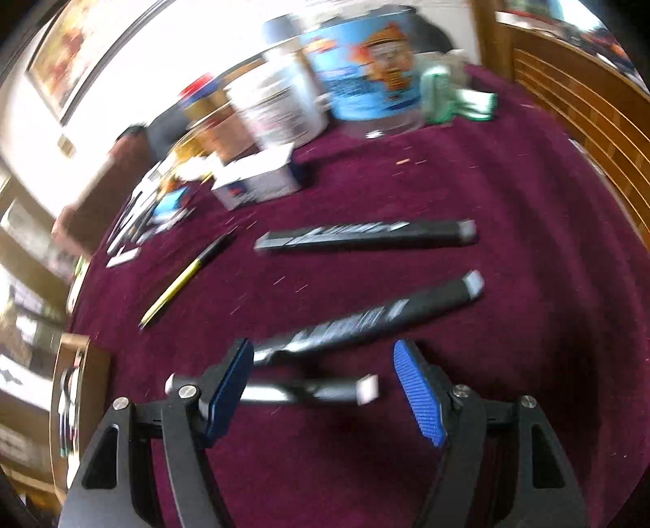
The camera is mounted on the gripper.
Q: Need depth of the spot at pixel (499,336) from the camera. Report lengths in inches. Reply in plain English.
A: The spot at pixel (499,336) appears at a camera distance of 4.0 inches.
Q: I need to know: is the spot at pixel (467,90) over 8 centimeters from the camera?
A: Yep
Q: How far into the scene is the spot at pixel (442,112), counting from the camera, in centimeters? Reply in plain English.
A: The spot at pixel (442,112) is at a depth of 18.6 centimeters.
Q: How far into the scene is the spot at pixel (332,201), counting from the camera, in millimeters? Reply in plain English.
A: The spot at pixel (332,201) lies at roughly 194 millimeters from the camera.
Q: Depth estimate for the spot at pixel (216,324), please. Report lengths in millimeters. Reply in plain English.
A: Seen from the camera, the spot at pixel (216,324) lies at a depth of 173 millimeters.
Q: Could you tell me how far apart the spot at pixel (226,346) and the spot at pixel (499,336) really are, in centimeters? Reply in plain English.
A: A string stretched from the spot at pixel (226,346) to the spot at pixel (499,336) would measure 16.9 centimeters.
